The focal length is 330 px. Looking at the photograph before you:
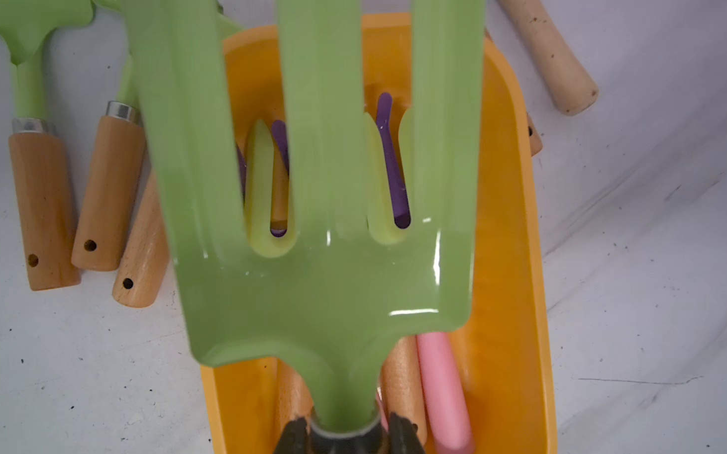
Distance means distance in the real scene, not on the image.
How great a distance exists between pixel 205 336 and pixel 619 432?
0.998 feet

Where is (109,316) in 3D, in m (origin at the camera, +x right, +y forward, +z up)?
(-0.155, 0.191, -0.051)

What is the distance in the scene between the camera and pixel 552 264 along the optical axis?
235mm

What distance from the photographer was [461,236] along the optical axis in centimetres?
8.2

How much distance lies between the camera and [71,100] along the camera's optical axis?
0.610 ft

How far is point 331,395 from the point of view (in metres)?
0.079

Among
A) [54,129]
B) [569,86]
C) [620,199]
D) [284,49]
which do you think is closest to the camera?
[284,49]

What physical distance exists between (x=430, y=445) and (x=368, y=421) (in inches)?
5.91

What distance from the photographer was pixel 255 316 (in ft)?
0.251

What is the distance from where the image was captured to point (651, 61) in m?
0.242

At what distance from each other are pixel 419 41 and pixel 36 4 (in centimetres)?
23.0

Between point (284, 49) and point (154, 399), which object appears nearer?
point (284, 49)

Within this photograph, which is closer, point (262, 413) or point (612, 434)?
point (262, 413)

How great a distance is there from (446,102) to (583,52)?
0.705 feet

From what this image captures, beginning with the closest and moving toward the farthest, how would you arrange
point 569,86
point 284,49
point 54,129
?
1. point 284,49
2. point 54,129
3. point 569,86

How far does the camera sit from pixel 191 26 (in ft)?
0.216

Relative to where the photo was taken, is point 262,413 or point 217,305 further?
point 262,413

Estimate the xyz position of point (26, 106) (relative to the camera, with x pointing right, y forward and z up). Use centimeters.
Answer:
(-18.4, 17.1, 6.1)

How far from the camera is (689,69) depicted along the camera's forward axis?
0.809 ft

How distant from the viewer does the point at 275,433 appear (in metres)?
0.190

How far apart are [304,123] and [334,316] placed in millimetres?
42

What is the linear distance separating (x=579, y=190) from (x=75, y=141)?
0.318 m

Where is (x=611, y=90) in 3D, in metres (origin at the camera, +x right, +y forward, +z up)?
(0.162, 0.238, 0.084)
